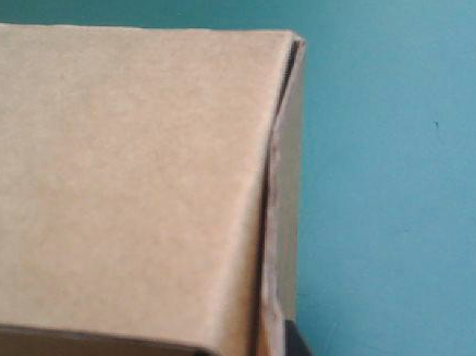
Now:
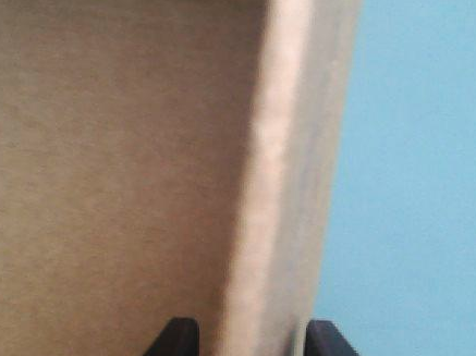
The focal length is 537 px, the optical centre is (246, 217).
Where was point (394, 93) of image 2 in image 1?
out of view
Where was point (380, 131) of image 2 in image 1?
out of view
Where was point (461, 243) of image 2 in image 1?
out of view
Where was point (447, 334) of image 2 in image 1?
out of view
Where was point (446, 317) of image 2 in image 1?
out of view
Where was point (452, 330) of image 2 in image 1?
out of view
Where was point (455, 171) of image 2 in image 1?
out of view
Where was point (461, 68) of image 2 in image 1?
out of view
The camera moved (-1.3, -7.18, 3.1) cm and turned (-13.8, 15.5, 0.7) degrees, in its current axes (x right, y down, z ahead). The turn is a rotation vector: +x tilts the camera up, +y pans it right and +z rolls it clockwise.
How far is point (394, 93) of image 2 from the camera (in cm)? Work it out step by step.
Same point in image 1: out of view, so can't triangulate
Estimated depth ≈ 26.8 cm
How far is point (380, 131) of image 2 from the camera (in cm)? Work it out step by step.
Same point in image 1: out of view, so can't triangulate
Estimated depth ≈ 26.5 cm
